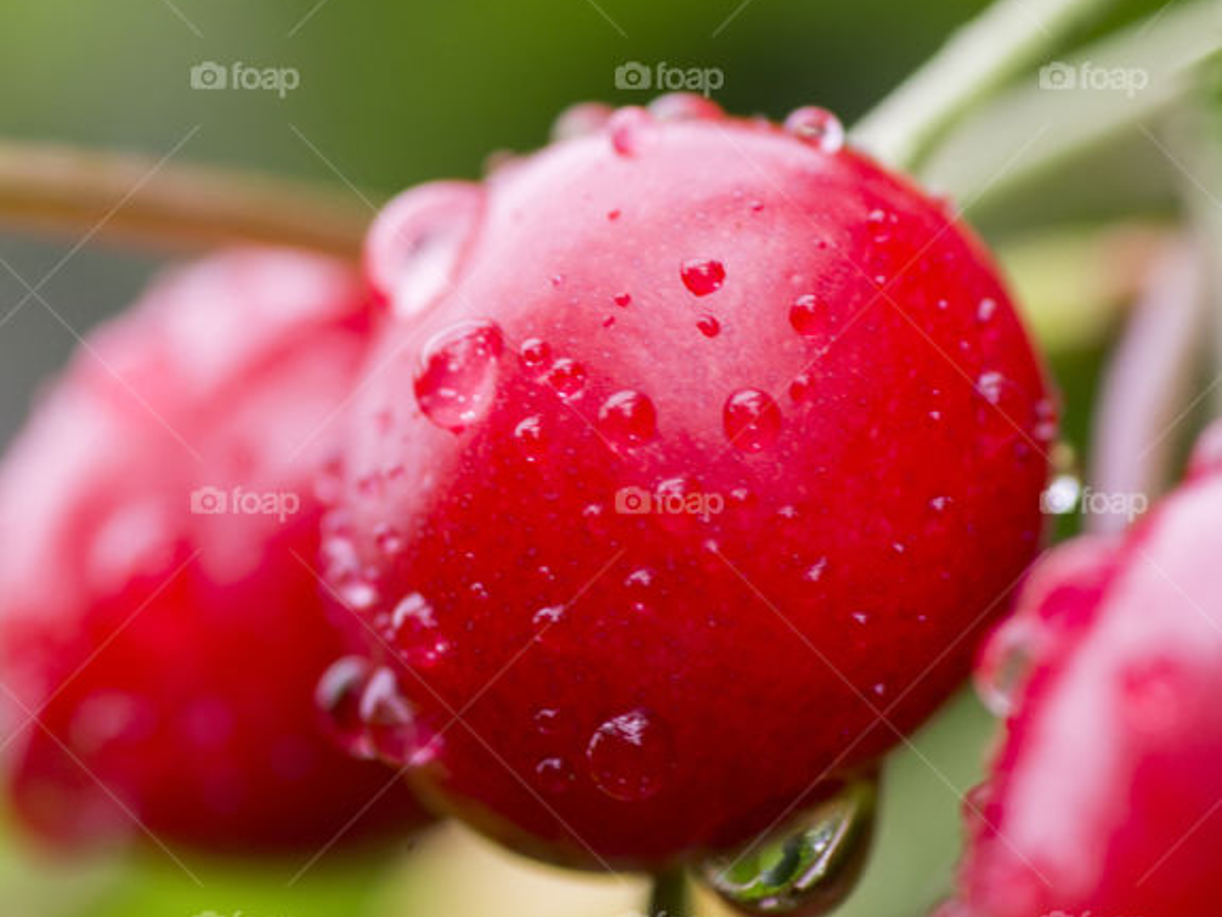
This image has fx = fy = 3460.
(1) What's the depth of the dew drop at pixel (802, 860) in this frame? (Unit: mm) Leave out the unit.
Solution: 90
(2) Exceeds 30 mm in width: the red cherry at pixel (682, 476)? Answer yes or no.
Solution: no
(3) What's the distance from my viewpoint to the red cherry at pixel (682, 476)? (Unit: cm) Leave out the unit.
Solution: 8.5
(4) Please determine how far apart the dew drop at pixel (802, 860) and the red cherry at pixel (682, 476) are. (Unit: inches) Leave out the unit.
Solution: 0.5
